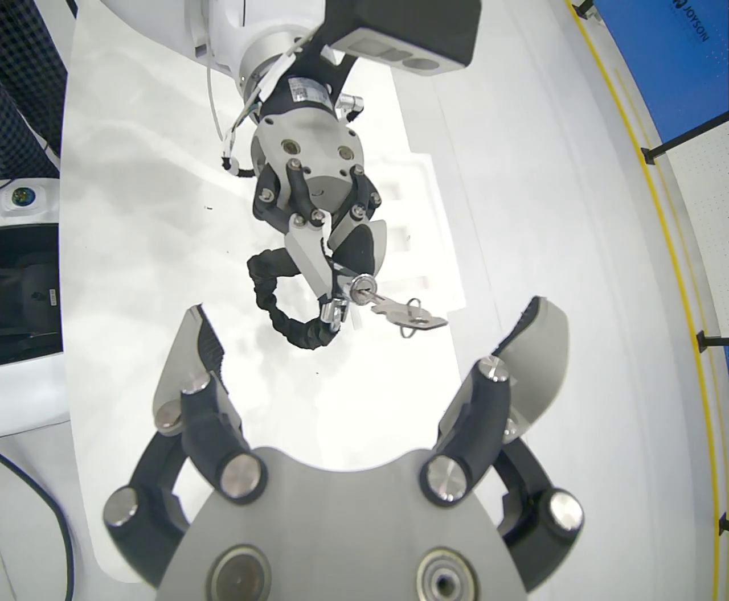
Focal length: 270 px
the spot at pixel (68, 486) camera range:
65.8 cm
depth of the spot at pixel (258, 60):
18.9 cm
camera depth of the spot at pixel (491, 329):
127.2 cm
